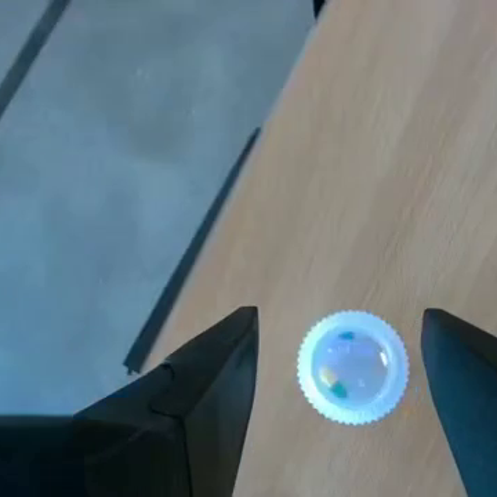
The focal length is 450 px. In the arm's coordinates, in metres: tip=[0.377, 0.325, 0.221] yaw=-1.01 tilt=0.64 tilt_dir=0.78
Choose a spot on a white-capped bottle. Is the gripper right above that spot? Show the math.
White-capped bottle: at (351, 366)
Spot straight below the gripper: (364, 348)
Error right in the image ~ -0.006 m
Error up in the image ~ -0.007 m
Image right, in the arm's axes = (cos(yaw), sin(yaw)) = (cos(-1.01), sin(-1.01)) = (0.532, -0.847)
Image up, in the arm's axes = (-sin(yaw), cos(yaw)) = (0.847, 0.532)
Move = error right * image right + error up * image up = -0.006 * (0.532, -0.847) + (-0.007) * (0.847, 0.532) = (-0.009, 0.001) m
Target = tip + move = (0.377, 0.325) + (-0.009, 0.001) = (0.368, 0.326) m
Distance to move = sqrt((-0.009)**2 + 0.001**2) = 0.009 m
Lined up (within 0.02 m)? 0.009 < 0.02, so yes
